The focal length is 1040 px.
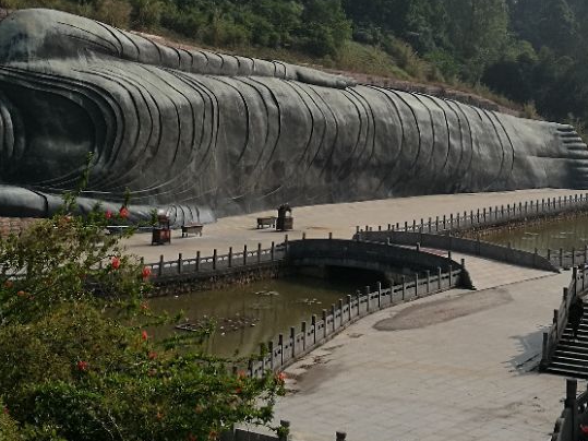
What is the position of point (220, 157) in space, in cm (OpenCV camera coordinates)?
(-185, -160, 2626)

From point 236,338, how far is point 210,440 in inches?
483

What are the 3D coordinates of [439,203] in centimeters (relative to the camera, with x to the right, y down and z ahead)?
(453, -55, 3261)

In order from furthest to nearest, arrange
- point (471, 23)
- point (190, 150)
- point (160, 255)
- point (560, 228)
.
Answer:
point (471, 23), point (560, 228), point (190, 150), point (160, 255)

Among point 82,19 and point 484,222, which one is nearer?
point 82,19

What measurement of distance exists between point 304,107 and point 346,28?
16.3 metres

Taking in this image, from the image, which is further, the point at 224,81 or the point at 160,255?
the point at 224,81

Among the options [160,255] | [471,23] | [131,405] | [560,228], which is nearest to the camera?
[131,405]

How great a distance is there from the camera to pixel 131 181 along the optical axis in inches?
954

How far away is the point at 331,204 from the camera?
30.8m

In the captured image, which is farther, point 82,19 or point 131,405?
point 82,19

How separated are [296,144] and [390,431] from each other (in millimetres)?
17330

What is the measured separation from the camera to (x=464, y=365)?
49.1 feet

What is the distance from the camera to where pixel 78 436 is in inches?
236

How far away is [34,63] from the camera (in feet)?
75.9

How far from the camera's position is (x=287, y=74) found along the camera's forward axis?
2956 cm

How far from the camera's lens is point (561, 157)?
38916 mm

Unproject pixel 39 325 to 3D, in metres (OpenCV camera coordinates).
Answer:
(-1.61, 0.66, 6.66)

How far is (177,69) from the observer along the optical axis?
85.9ft

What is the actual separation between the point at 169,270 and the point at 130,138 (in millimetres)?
4511

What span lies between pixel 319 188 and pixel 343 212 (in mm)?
1031

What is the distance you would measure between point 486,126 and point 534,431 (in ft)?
81.6

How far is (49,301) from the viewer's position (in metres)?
7.60
